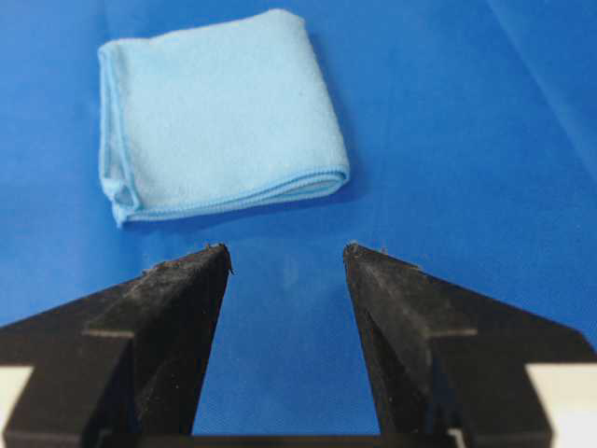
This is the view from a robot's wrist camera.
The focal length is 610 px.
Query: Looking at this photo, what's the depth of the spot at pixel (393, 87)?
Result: The distance between the camera and the spot at pixel (393, 87) comes out to 0.40 m.
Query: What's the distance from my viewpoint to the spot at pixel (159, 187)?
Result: The distance between the camera and the spot at pixel (159, 187) comes out to 0.36 m.
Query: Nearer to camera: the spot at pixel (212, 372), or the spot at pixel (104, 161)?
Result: Of the spot at pixel (104, 161) and the spot at pixel (212, 372), the one nearer the lens is the spot at pixel (212, 372).
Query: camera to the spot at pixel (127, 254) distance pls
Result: The z-distance from the camera to the spot at pixel (127, 254) is 0.35 m.
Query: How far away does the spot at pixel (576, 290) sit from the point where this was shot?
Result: The distance between the lens and the spot at pixel (576, 290) is 0.32 m.
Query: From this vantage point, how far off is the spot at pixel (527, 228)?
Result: In camera coordinates, the spot at pixel (527, 228) has a depth of 0.34 m.
